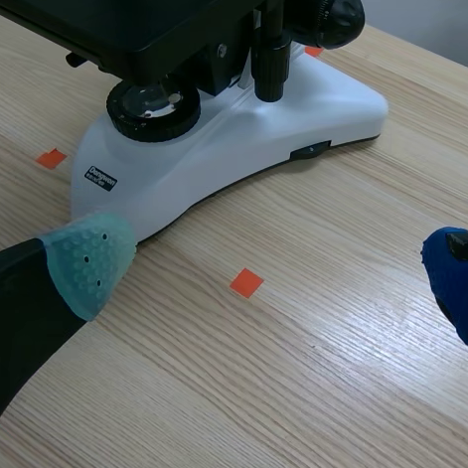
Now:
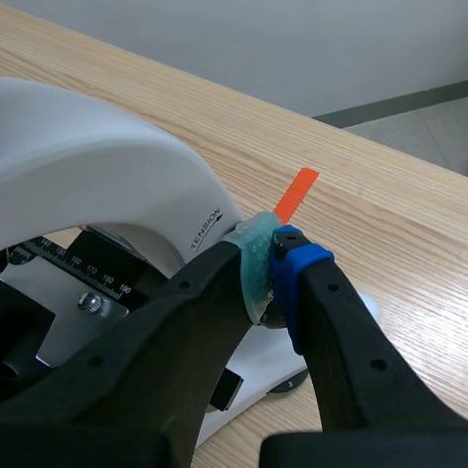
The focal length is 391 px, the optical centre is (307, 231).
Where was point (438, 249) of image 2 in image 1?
[429, 99]
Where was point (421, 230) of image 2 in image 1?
[415, 85]
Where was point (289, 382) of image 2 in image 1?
[311, 148]
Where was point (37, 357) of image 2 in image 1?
out of view
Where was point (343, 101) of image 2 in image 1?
hidden
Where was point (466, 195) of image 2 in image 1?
[450, 71]
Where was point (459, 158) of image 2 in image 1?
hidden
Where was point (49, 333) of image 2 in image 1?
out of view
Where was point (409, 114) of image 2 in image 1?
hidden
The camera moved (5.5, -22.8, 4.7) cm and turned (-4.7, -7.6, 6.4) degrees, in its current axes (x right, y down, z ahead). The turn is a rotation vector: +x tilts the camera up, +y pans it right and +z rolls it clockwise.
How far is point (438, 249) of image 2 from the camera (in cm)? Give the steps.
Same point in image 1: (429, 99)
Lens distortion: small
With the camera's turn undone = (429, 99) rotated by (4.7, 7.6, -6.4) degrees = (475, 37)
Parallax in y = 37 - 249 = -212 px
Pixels from centre = 37 - 231 = -194 px
Depth = (focal length * move down - pixels from centre * move ahead) / parallax = (391 * (-22.8) - (-194) * 4.7) / (-212) = (-8914.8 - (-911.8)) / (-212) = -8003 / (-212) = 37.8 cm
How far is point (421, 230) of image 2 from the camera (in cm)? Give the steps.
Same point in image 1: (415, 85)
Lens distortion: small
With the camera's turn undone = (415, 85) rotated by (4.7, 7.6, -6.4) degrees = (458, 24)
Parallax in y = 24 - 230 = -206 px
Pixels from centre = 24 - 231 = -207 px
Depth = (focal length * move down - pixels from centre * move ahead) / parallax = (391 * (-22.8) - (-207) * 4.7) / (-206) = (-8914.8 - (-972.9)) / (-206) = -7941.9 / (-206) = 38.6 cm
